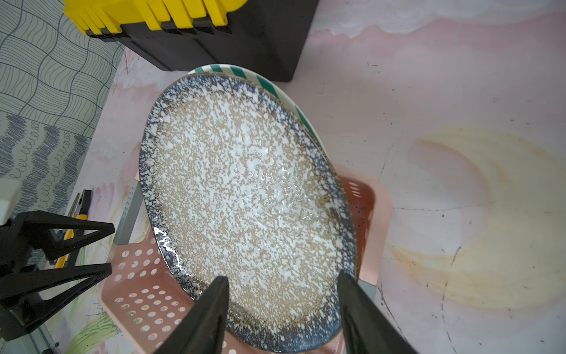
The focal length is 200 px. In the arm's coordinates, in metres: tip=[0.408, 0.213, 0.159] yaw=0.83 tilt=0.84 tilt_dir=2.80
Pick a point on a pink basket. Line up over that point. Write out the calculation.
Pink basket: pixel (144, 300)
Where the gripper would land: (319, 265)
Error right in the picture ≈ -0.238 m
Error up in the picture ≈ -0.054 m
Picture right, in the arm's axes = (cos(yaw), sin(yaw)) = (cos(0.83), sin(0.83)) = (0.675, 0.738)
Picture up, in the arm's axes = (-sin(yaw), cos(yaw)) = (-0.738, 0.675)
Move = error right × picture right + error up × picture up = -0.238 × (0.675, 0.738) + (-0.054) × (-0.738, 0.675) = (-0.121, -0.212) m
Target = tip + move = (0.408, 0.213) + (-0.121, -0.212) = (0.287, 0.001) m
Distance to move = √((-0.121)² + (-0.212)²) = 0.244 m
Lined up before the move (within 0.02 m)? 0.244 ≥ 0.02, so no
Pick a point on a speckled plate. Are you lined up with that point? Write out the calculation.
Speckled plate: pixel (193, 118)
Where the gripper would land: (319, 265)
Error right in the picture ≈ -0.108 m
Error up in the picture ≈ 0.125 m
Picture right, in the arm's axes = (cos(yaw), sin(yaw)) = (cos(0.83), sin(0.83)) = (0.675, 0.738)
Picture up, in the arm's axes = (-sin(yaw), cos(yaw)) = (-0.738, 0.675)
Move = error right × picture right + error up × picture up = -0.108 × (0.675, 0.738) + 0.125 × (-0.738, 0.675) = (-0.165, 0.005) m
Target = tip + move = (0.408, 0.213) + (-0.165, 0.005) = (0.243, 0.218) m
Distance to move = √((-0.165)² + 0.005²) = 0.165 m
Lined up (within 0.02 m)? 0.165 ≥ 0.02, so no
